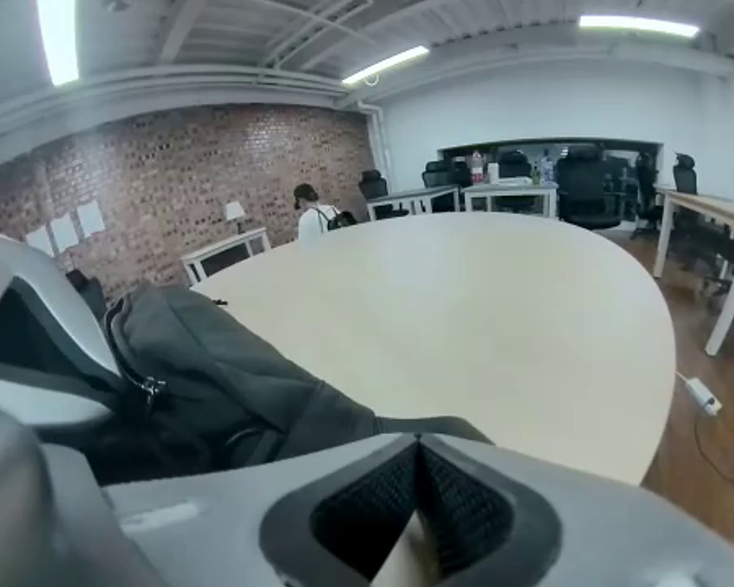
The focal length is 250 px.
How far does the spot at <521, 113> lie from the point of view of this shot in feet? Number only.
Answer: 9.1
How far does the spot at <522, 432> lie from the point of view of this shot in feet? Number only.
Answer: 0.3
How far does the spot at <527, 408> lie from the point of view of this shot in feet? Number only.
Answer: 0.4
How far does the spot at <322, 330> lie from the point of view of this shot in feet? Number only.
Answer: 0.9
How far does the spot at <406, 211> lie from the point of view of this shot in feet? Number only.
Answer: 12.6
How far does the spot at <495, 111> lie from the point of view of this shot in feet? Number only.
Answer: 9.8
What is the depth value of the spot at <273, 111> in feet? Number only.
Answer: 9.8
